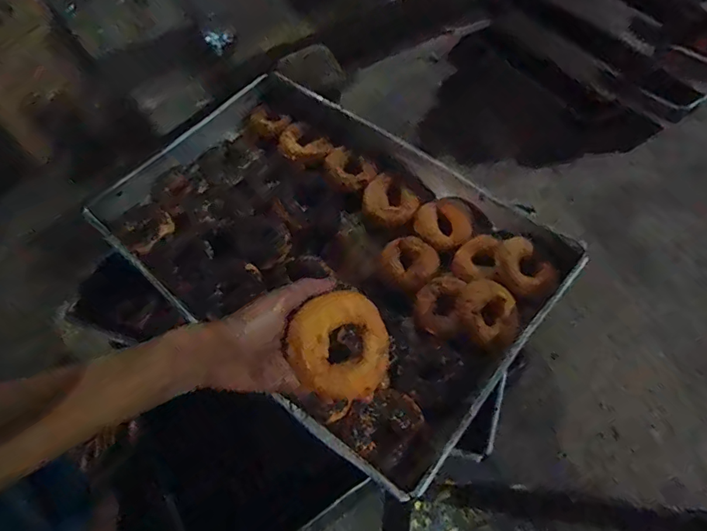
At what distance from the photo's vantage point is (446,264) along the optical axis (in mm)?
660

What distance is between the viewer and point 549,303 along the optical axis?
572mm

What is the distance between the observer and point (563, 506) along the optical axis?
659 millimetres

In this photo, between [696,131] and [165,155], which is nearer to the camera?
[165,155]

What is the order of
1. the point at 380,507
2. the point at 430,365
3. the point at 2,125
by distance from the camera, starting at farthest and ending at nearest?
the point at 2,125, the point at 380,507, the point at 430,365

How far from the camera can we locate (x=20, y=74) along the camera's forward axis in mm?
870

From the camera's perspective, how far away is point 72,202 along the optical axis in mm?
1029

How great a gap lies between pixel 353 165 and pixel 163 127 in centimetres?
58.2

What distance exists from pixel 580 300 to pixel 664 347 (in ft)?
0.493

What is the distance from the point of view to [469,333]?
602 millimetres

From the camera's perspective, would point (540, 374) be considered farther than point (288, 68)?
No

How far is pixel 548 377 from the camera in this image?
80.0 cm

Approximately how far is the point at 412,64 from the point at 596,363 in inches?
34.17

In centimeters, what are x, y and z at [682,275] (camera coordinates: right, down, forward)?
(59.2, 1.7, 83.8)

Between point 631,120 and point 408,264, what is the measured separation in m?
0.723

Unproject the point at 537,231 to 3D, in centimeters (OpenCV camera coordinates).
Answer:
(26.5, -4.8, 66.9)

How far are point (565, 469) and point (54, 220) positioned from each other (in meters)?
1.105

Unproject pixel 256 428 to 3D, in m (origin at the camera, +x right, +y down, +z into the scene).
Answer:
(-0.143, 0.242, 0.690)

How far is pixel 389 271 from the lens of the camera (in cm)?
67.4

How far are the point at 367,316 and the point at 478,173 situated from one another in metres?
0.669

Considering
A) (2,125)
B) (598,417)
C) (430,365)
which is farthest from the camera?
(2,125)

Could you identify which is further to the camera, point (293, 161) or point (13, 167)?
point (13, 167)

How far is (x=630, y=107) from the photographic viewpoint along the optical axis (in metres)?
1.026
